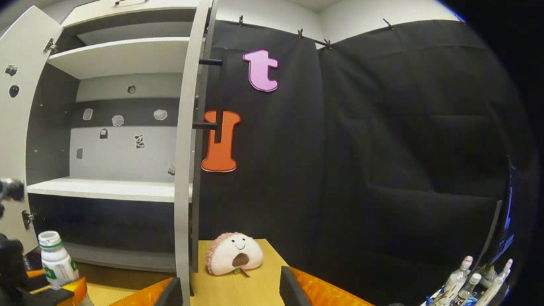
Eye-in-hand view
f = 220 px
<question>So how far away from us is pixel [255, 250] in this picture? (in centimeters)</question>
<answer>70.2 cm</answer>
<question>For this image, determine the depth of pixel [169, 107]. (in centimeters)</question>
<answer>69.9 cm</answer>
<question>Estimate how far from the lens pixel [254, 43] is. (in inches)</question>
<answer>41.4 in</answer>
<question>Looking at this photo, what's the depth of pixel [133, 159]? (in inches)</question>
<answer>25.1 in</answer>
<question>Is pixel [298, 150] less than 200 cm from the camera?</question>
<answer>yes</answer>
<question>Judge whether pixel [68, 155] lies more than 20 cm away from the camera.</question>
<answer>yes</answer>
